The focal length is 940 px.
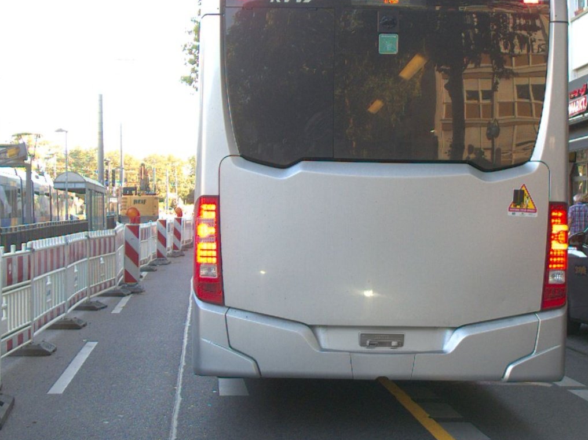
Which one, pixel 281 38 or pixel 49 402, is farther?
pixel 49 402

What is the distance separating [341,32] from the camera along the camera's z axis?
607 cm

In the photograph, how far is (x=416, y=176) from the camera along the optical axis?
608 cm

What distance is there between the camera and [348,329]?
6.00 meters

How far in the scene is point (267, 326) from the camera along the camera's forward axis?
240 inches

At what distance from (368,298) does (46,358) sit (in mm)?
4550

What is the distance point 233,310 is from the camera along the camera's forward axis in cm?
607

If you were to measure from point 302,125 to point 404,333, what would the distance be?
4.74 feet

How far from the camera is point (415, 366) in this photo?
606 centimetres

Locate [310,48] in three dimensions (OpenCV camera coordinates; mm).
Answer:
(106, -1061, 6039)

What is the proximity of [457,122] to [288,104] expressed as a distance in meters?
1.11

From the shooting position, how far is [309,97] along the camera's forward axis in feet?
19.9

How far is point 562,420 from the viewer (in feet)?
21.6

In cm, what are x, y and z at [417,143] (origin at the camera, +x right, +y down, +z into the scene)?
(81, -48, 610)

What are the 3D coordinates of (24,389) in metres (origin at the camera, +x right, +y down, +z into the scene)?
(-2.23, 1.34, 7.77)

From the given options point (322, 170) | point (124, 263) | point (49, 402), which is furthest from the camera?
point (124, 263)

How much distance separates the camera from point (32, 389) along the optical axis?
307 inches

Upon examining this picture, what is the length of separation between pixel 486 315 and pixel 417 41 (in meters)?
1.75

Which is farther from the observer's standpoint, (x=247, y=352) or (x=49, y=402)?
(x=49, y=402)

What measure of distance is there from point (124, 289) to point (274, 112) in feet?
35.9

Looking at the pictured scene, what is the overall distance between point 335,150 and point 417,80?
0.69m

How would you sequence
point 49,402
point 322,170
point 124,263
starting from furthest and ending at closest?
point 124,263
point 49,402
point 322,170

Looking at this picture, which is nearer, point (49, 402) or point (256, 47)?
point (256, 47)
